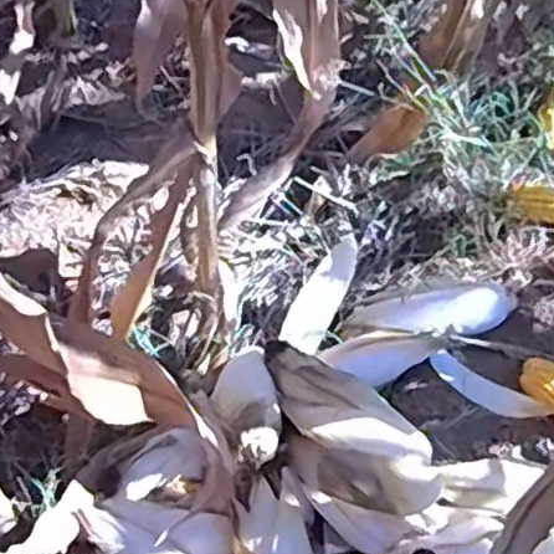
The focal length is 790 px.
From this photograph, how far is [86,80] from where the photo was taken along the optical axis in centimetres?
127.2

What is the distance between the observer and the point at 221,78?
75.3 centimetres

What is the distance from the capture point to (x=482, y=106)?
122.9 centimetres

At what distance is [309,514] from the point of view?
84.6 cm

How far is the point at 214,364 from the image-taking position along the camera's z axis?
38.58 inches

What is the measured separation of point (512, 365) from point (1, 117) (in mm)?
825

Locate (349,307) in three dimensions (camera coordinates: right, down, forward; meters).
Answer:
(0.097, 0.041, 1.059)

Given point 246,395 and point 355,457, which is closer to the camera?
point 355,457

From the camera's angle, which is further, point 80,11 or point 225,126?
point 80,11

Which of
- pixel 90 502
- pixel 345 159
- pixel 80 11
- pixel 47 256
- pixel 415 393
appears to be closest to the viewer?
pixel 90 502

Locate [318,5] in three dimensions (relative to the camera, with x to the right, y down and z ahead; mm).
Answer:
(42, -276, 821)

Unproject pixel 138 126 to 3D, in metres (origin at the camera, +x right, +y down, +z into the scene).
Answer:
(-0.216, -0.234, 1.238)

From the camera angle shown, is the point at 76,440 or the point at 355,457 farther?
the point at 76,440

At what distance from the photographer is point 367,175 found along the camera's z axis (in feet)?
3.91

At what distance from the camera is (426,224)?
45.49 inches

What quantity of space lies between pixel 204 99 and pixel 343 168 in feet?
1.70

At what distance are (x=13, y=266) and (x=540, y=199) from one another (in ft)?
2.36

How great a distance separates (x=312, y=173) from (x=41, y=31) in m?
0.52

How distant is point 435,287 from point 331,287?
132mm

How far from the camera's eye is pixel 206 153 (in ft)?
2.41

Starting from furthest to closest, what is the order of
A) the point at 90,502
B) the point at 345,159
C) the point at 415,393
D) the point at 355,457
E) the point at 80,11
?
the point at 80,11 > the point at 345,159 > the point at 415,393 > the point at 90,502 > the point at 355,457

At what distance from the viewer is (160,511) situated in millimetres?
838

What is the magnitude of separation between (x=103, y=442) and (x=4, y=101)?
617mm
